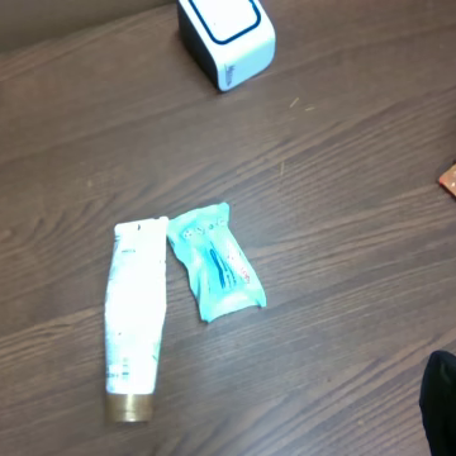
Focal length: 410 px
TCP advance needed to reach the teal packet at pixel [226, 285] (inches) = 12
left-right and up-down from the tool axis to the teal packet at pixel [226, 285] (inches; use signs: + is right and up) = [1, -7]
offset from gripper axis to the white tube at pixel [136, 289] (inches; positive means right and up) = [-3, -7]
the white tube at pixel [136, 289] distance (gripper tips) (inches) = 14
